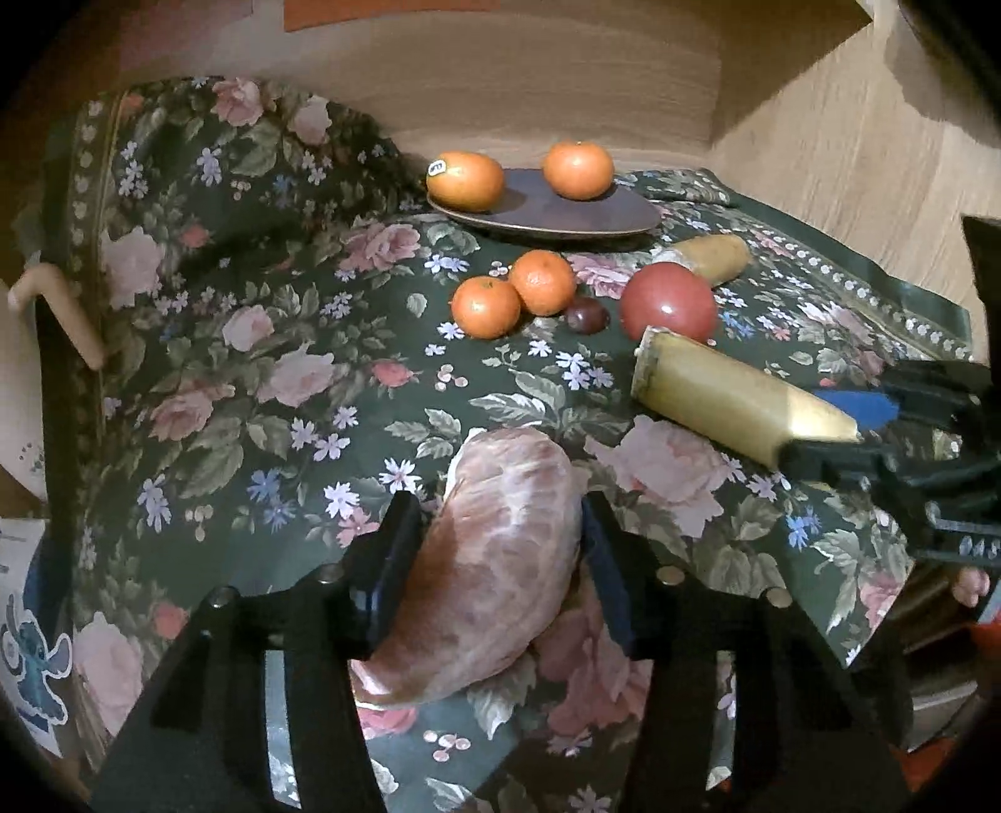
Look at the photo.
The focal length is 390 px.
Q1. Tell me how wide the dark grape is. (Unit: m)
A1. 0.021 metres.

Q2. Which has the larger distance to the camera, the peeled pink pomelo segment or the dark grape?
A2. The dark grape.

